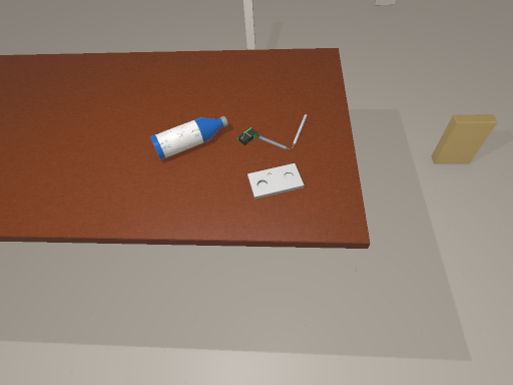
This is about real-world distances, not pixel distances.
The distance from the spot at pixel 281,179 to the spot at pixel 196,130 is 27.4 cm.
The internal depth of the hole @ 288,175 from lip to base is 0.5 cm.
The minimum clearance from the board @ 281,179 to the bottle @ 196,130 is 16.5 cm.
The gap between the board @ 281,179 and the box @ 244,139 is 11.3 cm.
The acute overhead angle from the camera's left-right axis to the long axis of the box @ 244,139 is 42°.
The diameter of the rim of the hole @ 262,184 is 2.8 cm.
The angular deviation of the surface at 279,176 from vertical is 89°.
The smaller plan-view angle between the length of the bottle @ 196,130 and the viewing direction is 66°.
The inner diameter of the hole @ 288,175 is 2.5 cm.
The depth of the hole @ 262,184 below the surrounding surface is 0.9 cm.
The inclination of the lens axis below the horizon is 54°.
